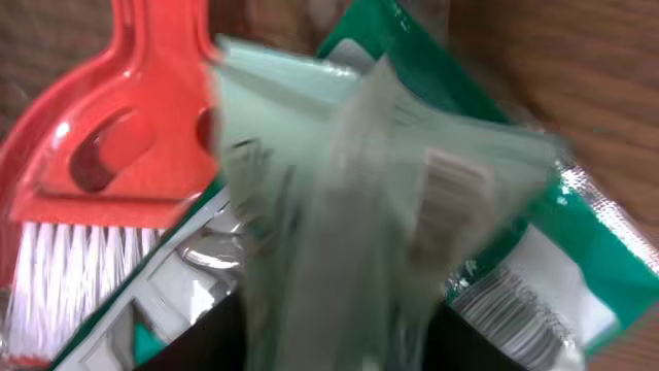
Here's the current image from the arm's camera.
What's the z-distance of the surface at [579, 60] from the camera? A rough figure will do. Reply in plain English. From the lens, the surface at [579, 60] is about 0.14 metres away.
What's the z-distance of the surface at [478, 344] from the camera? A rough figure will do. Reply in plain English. From the lens, the surface at [478, 344] is about 0.06 metres away.
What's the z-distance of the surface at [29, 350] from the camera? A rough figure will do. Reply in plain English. From the lens, the surface at [29, 350] is about 0.13 metres away.
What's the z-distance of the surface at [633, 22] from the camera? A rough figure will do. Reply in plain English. From the lens, the surface at [633, 22] is about 0.14 metres away.
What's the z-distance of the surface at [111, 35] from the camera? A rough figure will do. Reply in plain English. From the lens, the surface at [111, 35] is about 0.14 metres away.
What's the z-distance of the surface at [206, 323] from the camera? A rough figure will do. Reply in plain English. From the lens, the surface at [206, 323] is about 0.07 metres away.
